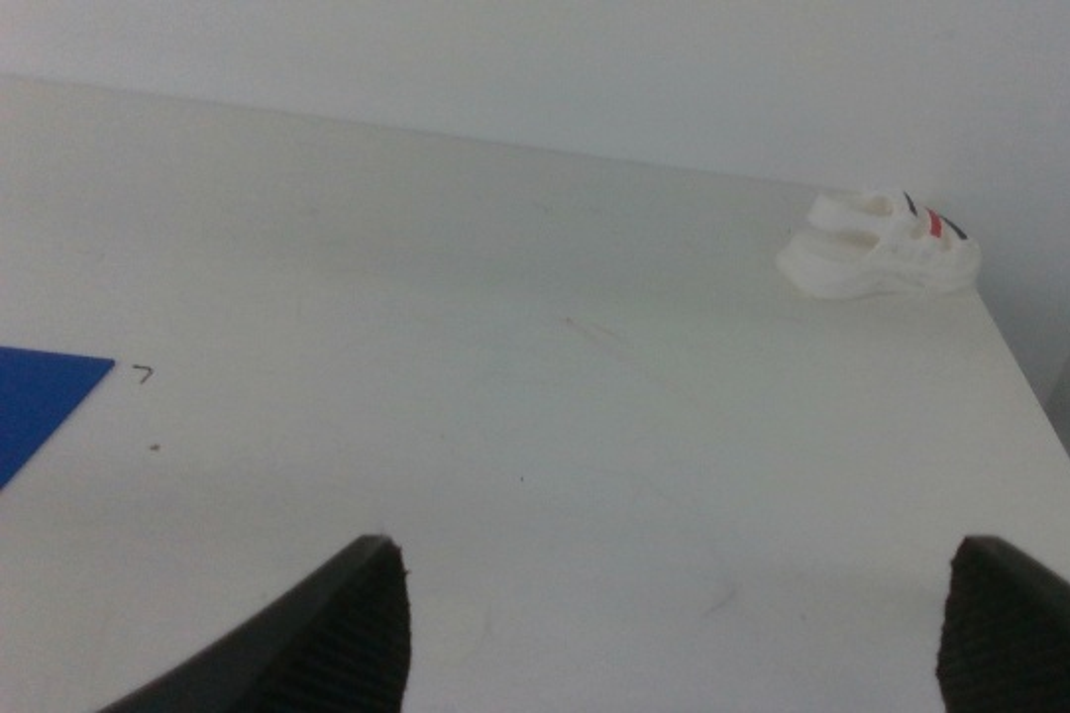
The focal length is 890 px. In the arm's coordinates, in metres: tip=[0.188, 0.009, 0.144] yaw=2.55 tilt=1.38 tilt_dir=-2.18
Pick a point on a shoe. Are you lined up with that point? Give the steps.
Shoe: at (876, 246)
Where the gripper would land if it went straight down: below the image
Error right in the image ≈ 0.137 m
Error up in the image ≈ 0.367 m
Image right, in the arm's axes = (cos(yaw), sin(yaw)) = (cos(2.55), sin(2.55)) = (-0.830, 0.558)
Image up, in the arm's axes = (-sin(yaw), cos(yaw)) = (-0.558, -0.830)
Move = error right × image right + error up × image up = 0.137 × (-0.830, 0.558) + 0.367 × (-0.558, -0.830) = (-0.318, -0.228) m
New position = tip + move = (0.188, 0.009) + (-0.318, -0.228) = (-0.130, -0.219) m
Distance to move = √((-0.318)² + (-0.228)²) = 0.391 m
Lined up (within 0.02 m)? 0.391 ≥ 0.02, so no
